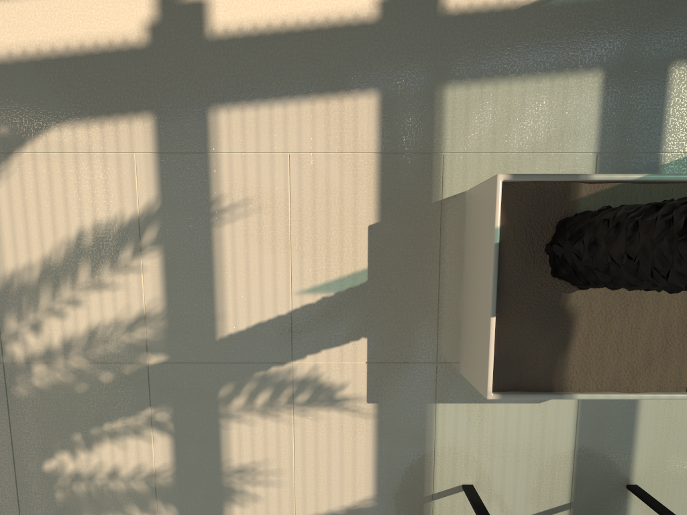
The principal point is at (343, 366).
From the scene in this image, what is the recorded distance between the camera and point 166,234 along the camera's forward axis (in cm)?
319

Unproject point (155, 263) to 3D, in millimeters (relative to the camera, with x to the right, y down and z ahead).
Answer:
(-1032, -564, 3220)

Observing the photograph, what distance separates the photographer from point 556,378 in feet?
8.93

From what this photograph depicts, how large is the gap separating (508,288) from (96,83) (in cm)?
236

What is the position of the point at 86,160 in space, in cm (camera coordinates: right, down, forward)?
(-137, -110, 312)

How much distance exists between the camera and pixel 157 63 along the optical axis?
119 inches

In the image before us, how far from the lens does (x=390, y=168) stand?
3128mm

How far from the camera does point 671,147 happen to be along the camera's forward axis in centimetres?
311

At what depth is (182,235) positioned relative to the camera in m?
3.19

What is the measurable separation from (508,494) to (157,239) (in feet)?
8.13

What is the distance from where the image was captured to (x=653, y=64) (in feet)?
9.95

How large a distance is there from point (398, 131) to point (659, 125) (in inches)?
54.1

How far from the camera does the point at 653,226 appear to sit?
1.79 metres

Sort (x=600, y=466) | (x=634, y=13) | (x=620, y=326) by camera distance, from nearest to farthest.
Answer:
(x=620, y=326)
(x=634, y=13)
(x=600, y=466)

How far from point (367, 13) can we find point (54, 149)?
1787 millimetres

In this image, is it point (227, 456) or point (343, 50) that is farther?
point (227, 456)

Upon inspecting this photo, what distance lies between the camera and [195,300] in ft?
10.7

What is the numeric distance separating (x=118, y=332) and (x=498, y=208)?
2140mm

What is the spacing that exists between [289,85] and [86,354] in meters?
1.85

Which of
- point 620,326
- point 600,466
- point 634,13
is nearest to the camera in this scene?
point 620,326

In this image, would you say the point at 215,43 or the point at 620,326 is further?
the point at 215,43

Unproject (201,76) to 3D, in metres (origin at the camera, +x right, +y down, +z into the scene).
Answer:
(-0.74, -1.51, 3.04)

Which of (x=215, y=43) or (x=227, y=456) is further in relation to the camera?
(x=227, y=456)
